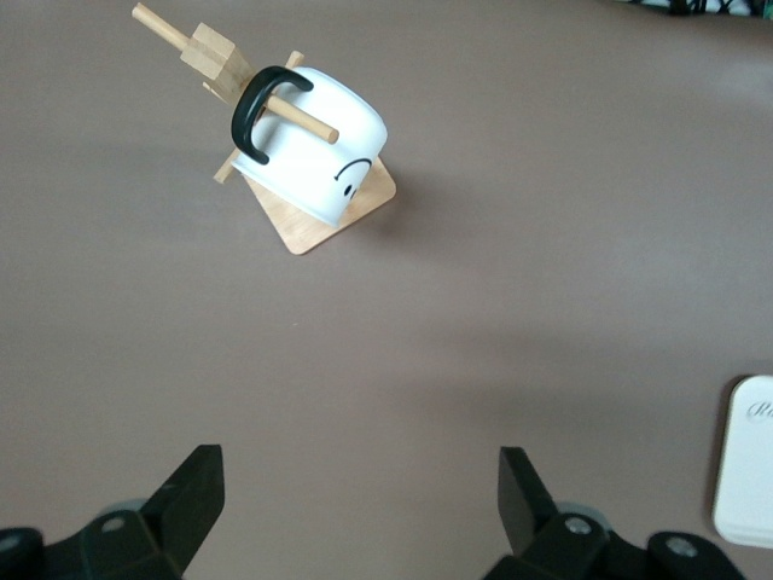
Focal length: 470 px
How far are the pincers' tips from the cup located at (318, 160)?
Answer:
around 22.5 cm
Q: Based on the wrist camera image, which vertical direction must the end effector shift to point directly at the wooden rack located at (209, 58)?
Answer:
up
Say whether the arm needs to shift left or right to align with the wooden rack located at (209, 58).
Answer:
left
how far till the fingertips are even with the wooden rack located at (209, 58)
Answer:
around 12.3 cm
